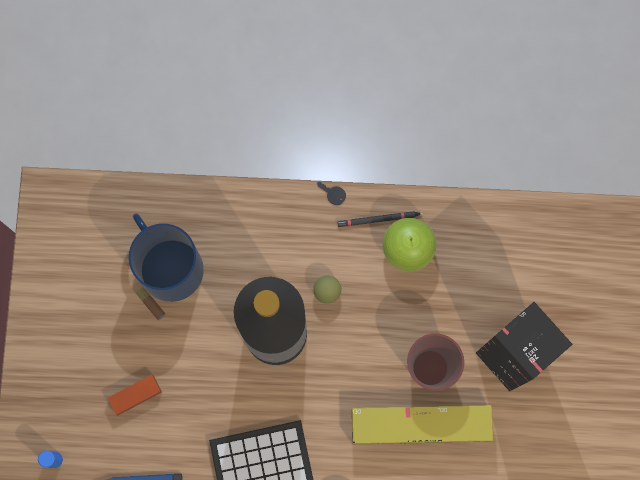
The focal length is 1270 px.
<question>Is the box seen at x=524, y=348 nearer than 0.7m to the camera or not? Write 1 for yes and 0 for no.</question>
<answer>0</answer>
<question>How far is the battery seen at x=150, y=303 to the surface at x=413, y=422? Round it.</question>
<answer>0.4m</answer>
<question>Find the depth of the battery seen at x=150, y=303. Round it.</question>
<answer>1.8m</answer>
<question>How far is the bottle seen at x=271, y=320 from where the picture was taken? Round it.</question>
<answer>1.5m</answer>
